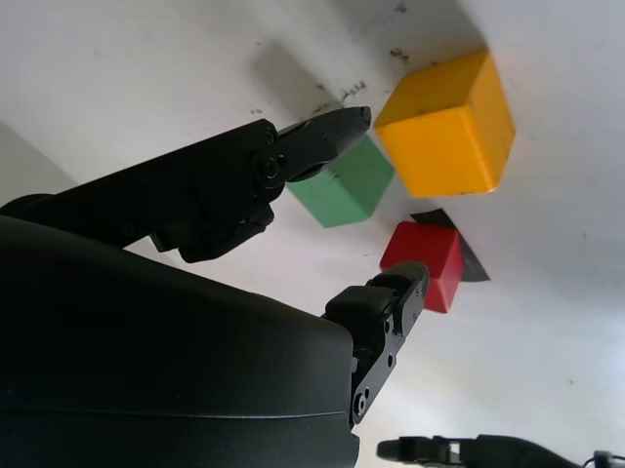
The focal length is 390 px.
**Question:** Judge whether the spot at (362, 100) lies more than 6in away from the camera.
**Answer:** Yes.

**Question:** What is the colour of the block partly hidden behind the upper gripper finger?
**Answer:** Green

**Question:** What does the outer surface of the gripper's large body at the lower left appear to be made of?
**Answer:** It appears to be made of smooth plastic.

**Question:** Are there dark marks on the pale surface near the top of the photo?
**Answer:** Yes, there are several dark marks on the surface there.

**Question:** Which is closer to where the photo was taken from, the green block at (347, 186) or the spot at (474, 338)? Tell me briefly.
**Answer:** The green block at (347, 186), it seems.

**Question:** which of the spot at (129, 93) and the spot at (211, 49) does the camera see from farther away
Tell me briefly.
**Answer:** the spot at (129, 93)

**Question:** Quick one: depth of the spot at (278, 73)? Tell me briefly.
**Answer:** Somewhere near 9.8in.

